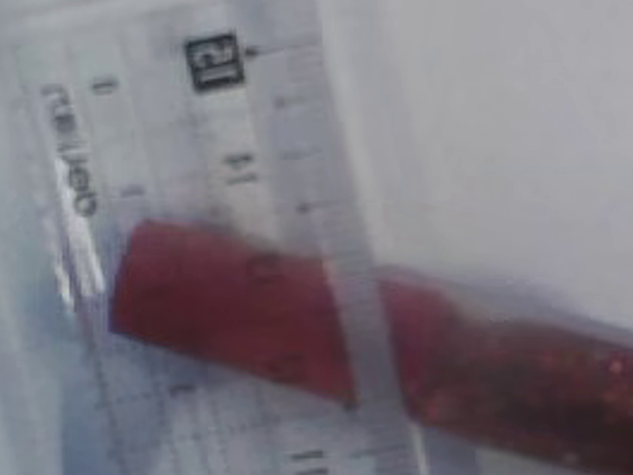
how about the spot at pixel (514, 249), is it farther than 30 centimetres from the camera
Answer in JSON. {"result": false}
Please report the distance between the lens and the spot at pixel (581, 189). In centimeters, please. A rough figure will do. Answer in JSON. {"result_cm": 12}
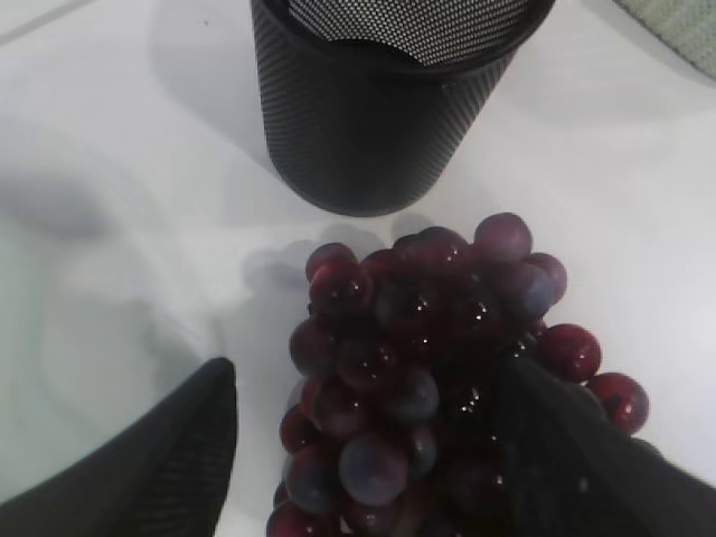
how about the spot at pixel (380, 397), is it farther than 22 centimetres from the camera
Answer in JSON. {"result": false}
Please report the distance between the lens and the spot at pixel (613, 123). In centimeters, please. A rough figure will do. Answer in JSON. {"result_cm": 25}
